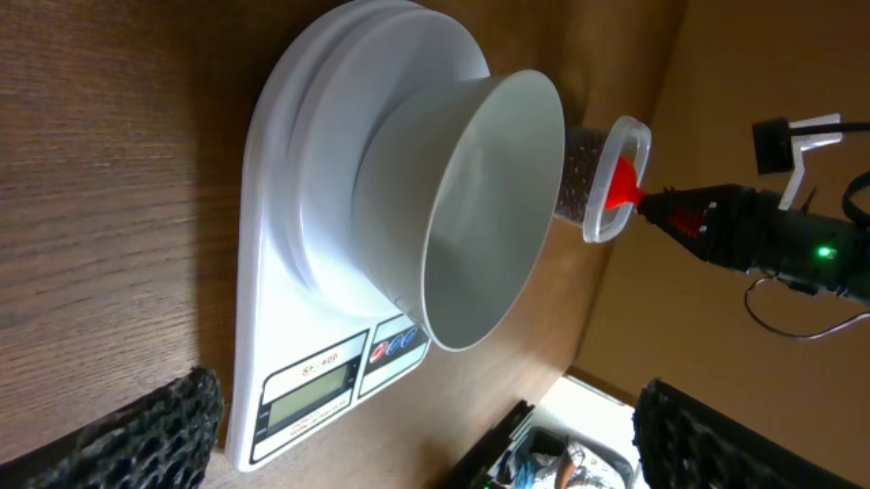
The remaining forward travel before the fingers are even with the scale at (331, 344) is 10.5 centimeters.
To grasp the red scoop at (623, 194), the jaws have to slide right.
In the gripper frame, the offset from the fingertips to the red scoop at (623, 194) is 18.6 centimeters right, 7.5 centimeters down and 34.5 centimeters forward.
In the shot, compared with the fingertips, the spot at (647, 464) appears lower.
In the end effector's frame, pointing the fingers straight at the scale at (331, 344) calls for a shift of 5.2 centimeters left and 6.9 centimeters down.
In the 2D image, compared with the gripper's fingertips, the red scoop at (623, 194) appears higher.
